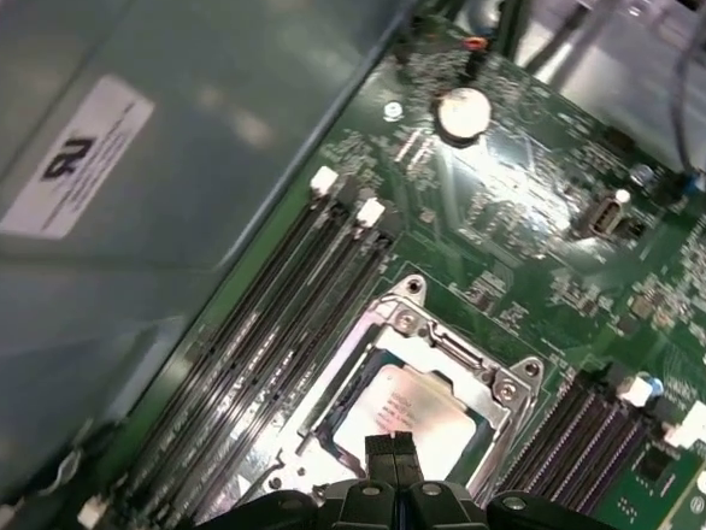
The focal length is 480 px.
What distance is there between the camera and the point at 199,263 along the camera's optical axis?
0.162 metres

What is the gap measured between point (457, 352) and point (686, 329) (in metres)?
0.091

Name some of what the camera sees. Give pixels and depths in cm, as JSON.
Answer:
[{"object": "cpu", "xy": [412, 408], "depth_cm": 17.7}]

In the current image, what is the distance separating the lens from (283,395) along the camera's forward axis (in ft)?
0.612

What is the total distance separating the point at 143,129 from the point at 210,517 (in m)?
0.156

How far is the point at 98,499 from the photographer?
0.175 meters

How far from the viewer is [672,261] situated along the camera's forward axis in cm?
18.3

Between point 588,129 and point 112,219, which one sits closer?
point 112,219

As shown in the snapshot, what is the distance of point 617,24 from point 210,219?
18.9 centimetres

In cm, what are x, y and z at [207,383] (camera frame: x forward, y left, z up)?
(18.7, 5.7, -4.6)

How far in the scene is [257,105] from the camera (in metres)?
0.127

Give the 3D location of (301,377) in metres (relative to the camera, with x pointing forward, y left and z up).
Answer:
(0.186, 0.020, -0.044)

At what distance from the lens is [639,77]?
200 millimetres

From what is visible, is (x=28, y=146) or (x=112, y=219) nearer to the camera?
(x=28, y=146)

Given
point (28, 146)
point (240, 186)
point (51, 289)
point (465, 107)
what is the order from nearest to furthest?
point (28, 146) < point (51, 289) < point (240, 186) < point (465, 107)

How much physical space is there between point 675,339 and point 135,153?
19.7cm

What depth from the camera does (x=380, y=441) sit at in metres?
0.143

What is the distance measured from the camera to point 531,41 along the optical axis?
206 mm
